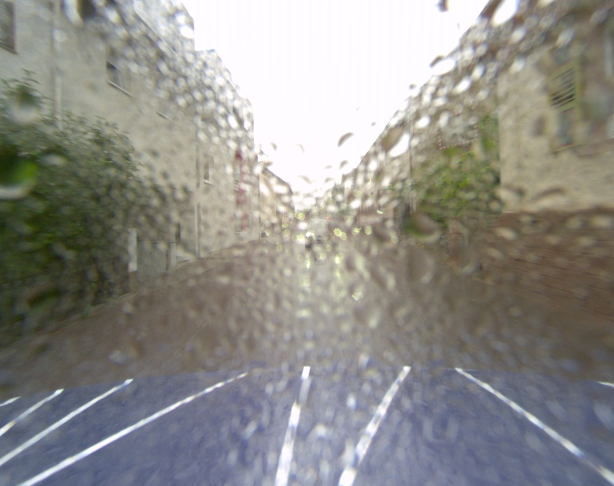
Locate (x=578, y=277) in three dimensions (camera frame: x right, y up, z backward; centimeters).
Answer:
(356, -45, -394)

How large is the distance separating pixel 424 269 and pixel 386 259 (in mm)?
2119

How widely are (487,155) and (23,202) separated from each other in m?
7.89

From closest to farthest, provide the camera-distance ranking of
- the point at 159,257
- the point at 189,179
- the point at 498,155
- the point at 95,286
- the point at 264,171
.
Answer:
the point at 95,286 → the point at 498,155 → the point at 159,257 → the point at 189,179 → the point at 264,171

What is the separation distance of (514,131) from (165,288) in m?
7.92

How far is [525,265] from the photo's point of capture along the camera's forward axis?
16.1 feet

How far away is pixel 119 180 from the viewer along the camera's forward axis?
16.7 ft

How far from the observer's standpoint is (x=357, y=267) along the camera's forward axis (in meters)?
9.51

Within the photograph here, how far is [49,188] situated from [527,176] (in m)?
7.21

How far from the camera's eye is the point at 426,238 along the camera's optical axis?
40.4ft

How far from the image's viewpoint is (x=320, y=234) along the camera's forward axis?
15500 mm

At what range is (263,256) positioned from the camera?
12.9 m

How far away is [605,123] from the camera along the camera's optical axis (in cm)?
351

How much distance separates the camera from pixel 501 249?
5457 mm

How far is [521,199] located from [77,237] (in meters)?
7.13

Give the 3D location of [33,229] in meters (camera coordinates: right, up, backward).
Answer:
(-3.93, 0.20, -4.27)

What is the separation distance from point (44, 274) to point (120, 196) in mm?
1600

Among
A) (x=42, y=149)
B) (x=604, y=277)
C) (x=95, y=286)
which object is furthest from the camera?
(x=95, y=286)

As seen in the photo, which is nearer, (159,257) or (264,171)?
(159,257)

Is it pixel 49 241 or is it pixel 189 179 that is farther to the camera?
pixel 189 179

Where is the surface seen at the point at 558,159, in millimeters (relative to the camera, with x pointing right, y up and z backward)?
(3514, 1165, -4056)

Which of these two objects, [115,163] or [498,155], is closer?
[115,163]

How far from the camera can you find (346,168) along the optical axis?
5005cm
